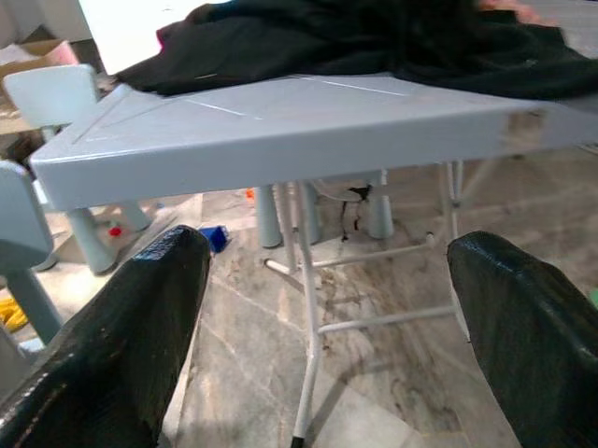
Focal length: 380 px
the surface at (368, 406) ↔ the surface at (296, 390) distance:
176 mm
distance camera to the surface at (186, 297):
83 mm
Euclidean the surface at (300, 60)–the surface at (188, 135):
187 mm
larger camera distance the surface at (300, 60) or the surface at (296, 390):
the surface at (296, 390)
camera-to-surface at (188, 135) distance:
286 mm
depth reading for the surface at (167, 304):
72 mm
